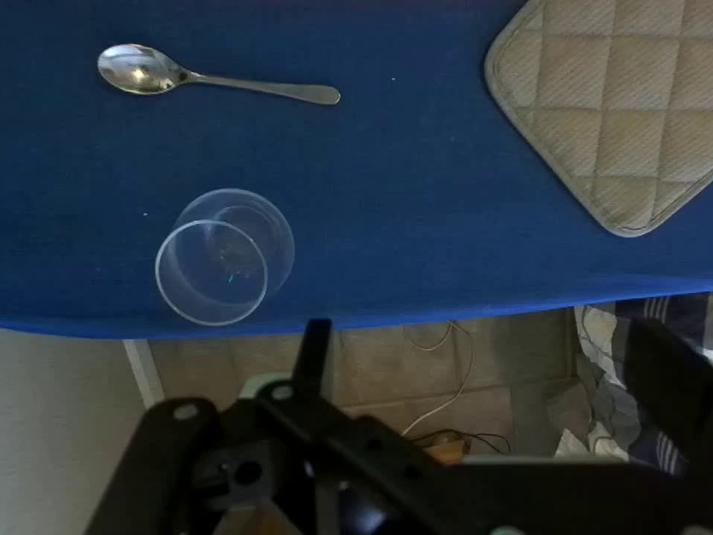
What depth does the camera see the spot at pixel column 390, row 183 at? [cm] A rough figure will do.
45 centimetres

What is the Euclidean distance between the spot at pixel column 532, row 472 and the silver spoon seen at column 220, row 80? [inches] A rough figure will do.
16 inches

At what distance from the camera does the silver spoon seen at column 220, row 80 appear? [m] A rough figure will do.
0.42 metres

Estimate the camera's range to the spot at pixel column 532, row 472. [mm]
92 millimetres

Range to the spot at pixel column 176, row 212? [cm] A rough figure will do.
45 centimetres

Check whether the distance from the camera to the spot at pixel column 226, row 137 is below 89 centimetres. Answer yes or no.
Yes

